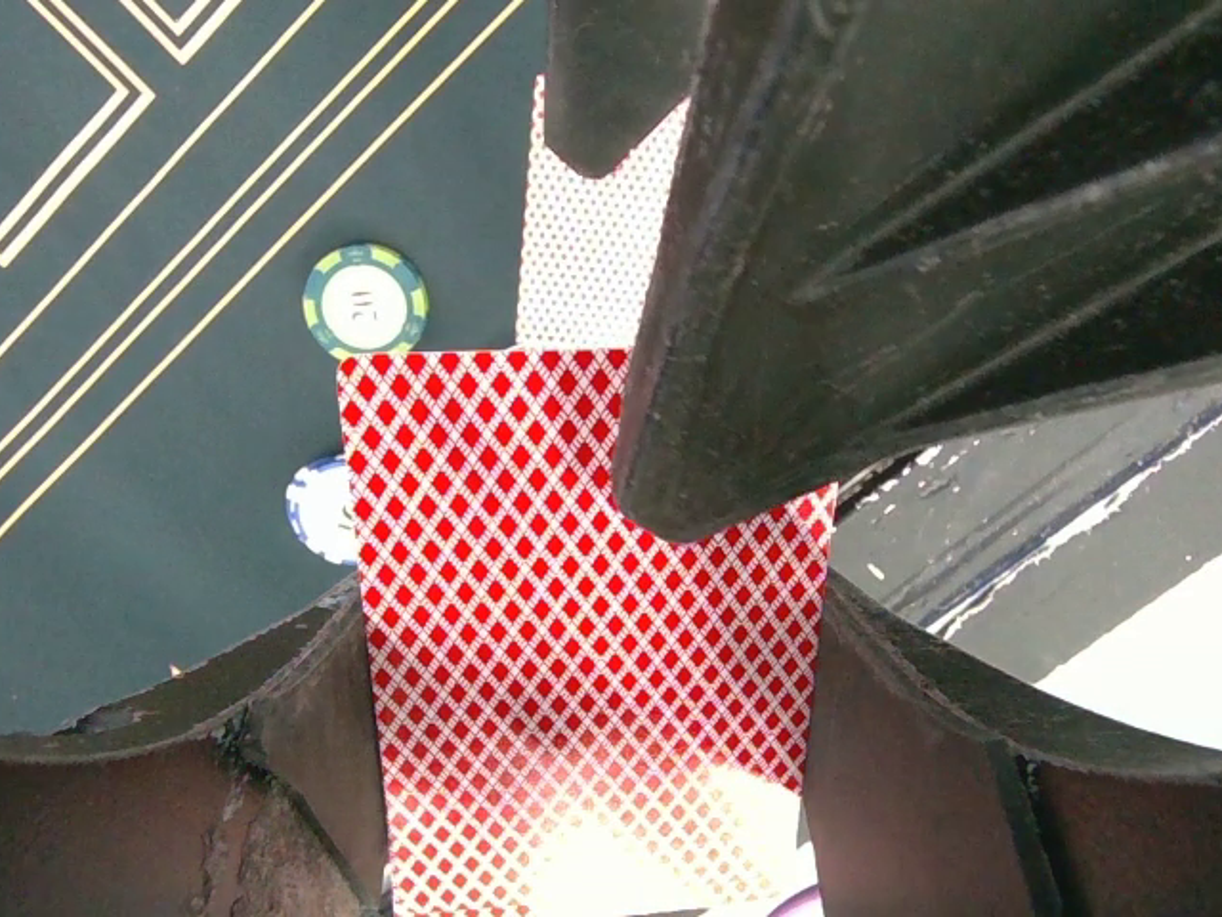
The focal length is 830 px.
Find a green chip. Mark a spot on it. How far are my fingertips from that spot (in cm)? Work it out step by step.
Where the fingertips would meet: at (604, 563), depth ~ 14.9 cm
Green chip: at (363, 285), depth ~ 27.2 cm
Forward = object depth - fingertip depth = 27.2 - 14.9 = 12.3 cm
Right of the fingertips ~ -8.1 cm
Down from the fingertips ~ -7.7 cm
Straight-line distance = sqrt(forward**2 + right**2 + down**2) = sqrt(12.3**2 + (-8.1)**2 + (-7.7)**2) = 16.6 cm
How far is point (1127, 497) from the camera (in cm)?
32.0
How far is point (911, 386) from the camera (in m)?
0.078
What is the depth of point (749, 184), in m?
0.057
